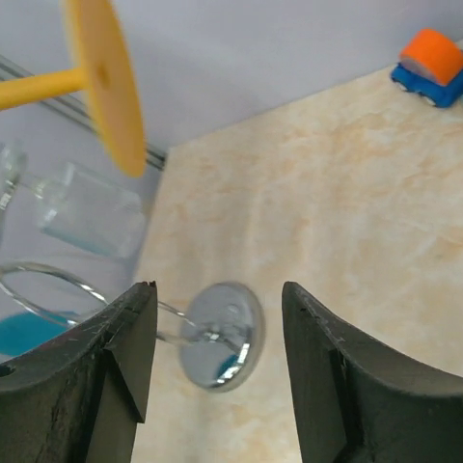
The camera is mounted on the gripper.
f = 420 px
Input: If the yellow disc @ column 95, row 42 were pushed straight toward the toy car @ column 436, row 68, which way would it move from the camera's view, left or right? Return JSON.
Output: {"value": "right"}
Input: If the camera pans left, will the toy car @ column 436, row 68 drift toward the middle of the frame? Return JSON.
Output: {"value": "no"}
